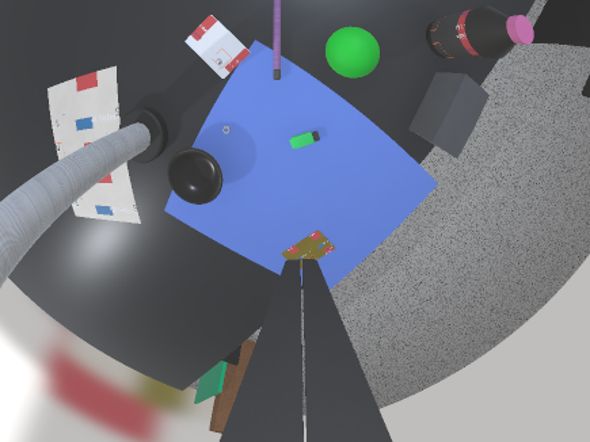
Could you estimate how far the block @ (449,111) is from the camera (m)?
About 0.239 m from the camera.
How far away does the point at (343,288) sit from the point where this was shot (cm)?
180.8 cm from the camera.
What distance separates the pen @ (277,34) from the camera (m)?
Approximately 0.253 m.
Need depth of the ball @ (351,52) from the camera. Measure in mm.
The depth is 220 mm.
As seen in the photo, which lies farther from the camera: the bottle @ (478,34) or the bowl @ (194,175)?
The bowl is farther.
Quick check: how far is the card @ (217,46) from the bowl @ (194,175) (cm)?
About 20.0 cm apart.
